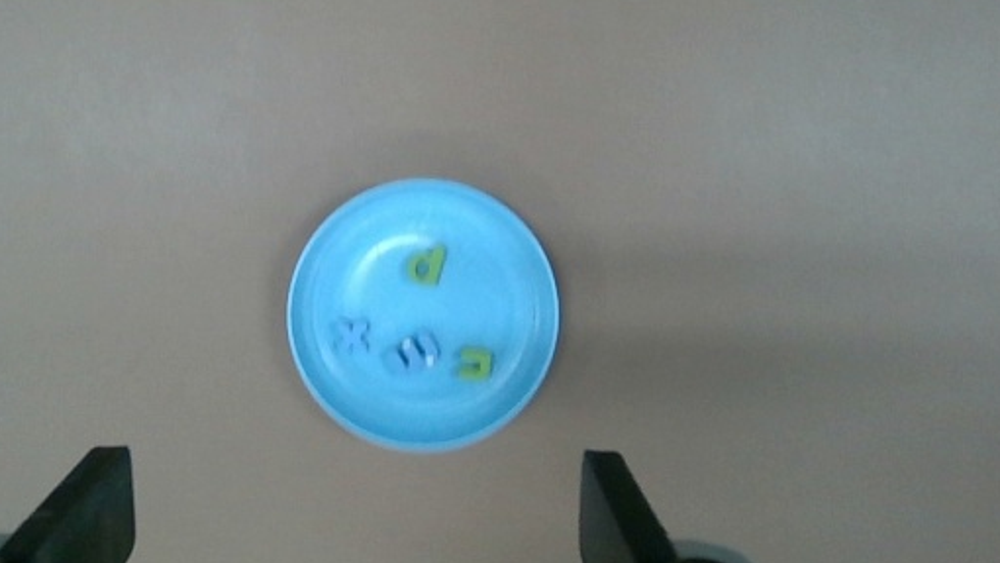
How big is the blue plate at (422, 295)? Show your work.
True size ≈ 19.9 cm
Edge pixels: (287, 314), (557, 314)
Apparent size = 557 − 287 = 270 px
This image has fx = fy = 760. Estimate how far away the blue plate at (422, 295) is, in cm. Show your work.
Depth = focal length × true size ÷ apparent size = 760 × 19.9 ÷ 270 = 56.0 cm
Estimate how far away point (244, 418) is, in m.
0.585
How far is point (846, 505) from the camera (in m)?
0.589
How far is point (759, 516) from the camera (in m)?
0.589
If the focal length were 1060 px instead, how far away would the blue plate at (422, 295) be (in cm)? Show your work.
Depth = focal length × true size ÷ apparent size = 1060 × 19.9 ÷ 270 = 78.1 cm
